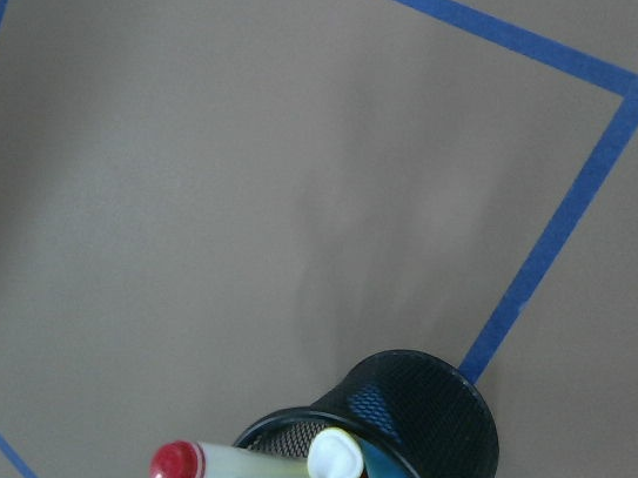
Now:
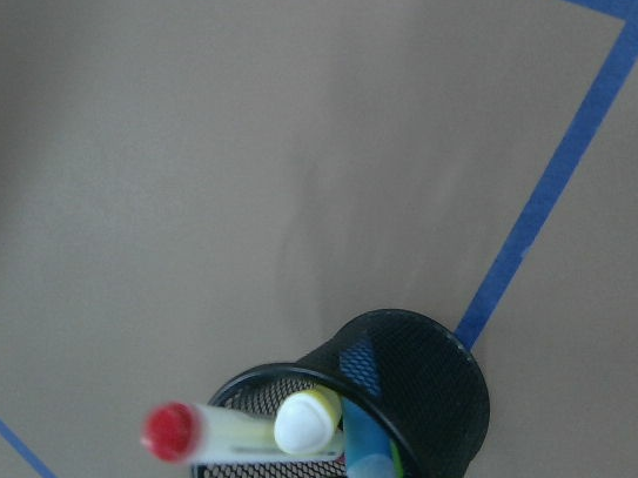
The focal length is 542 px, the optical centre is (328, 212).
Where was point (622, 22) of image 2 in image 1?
[620, 98]
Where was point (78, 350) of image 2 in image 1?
[83, 371]
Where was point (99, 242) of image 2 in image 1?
[110, 268]
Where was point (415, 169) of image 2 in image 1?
[421, 220]
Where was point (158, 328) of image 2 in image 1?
[164, 355]
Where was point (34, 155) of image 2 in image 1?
[51, 179]
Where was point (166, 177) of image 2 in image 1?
[180, 210]
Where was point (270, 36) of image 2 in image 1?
[288, 85]
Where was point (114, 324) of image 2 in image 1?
[121, 348]
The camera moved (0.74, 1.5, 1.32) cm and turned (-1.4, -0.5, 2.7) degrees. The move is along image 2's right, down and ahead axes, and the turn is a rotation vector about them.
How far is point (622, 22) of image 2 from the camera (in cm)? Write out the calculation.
Same point in image 1: (620, 98)
Lens distortion: small
Without the rotation = (620, 98) rotated by (1.4, 0.5, -2.7) degrees = (622, 70)
Shift in y = 70 - 22 = 48 px
Pixels from centre = 70 - 212 = -142 px
Depth = (focal length × move down - pixels from centre × move ahead) / shift = (542 × 1.5 - (-142) × 1.32) / 48 = (813 - (-187.44)) / 48 = 1000.44 / 48 = 20.8 cm
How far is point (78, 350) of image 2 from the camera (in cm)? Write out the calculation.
Same point in image 1: (83, 371)
Lens distortion: small
Without the rotation = (83, 371) rotated by (1.4, 0.5, -2.7) degrees = (98, 367)
Shift in x = 98 - 78 = 20 px
Pixels from centre = 98 - 328 = -230 px
Depth = (focal length × move right - pixels from centre × move ahead) / shift = (542 × 0.74 - (-230) × 1.32) / 20 = (401.08 - (-303.6)) / 20 = 704.68 / 20 = 35.2 cm
